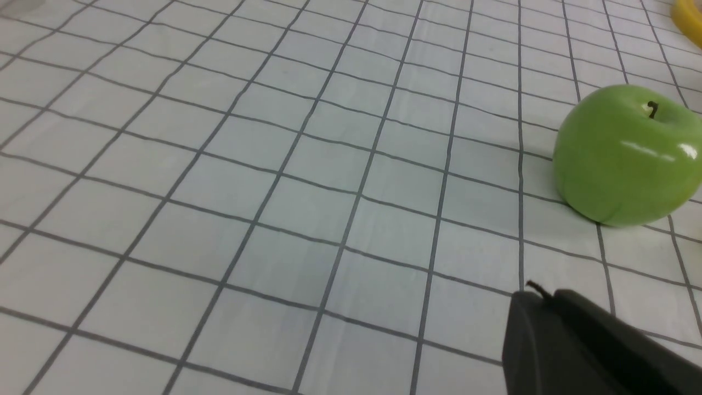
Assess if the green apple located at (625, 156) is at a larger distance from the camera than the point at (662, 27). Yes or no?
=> no
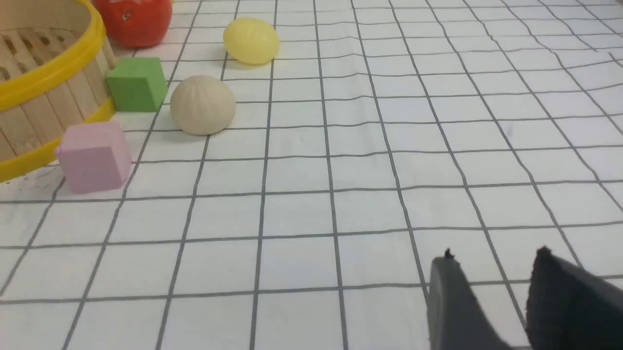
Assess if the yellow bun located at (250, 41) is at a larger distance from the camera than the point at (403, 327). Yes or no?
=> yes
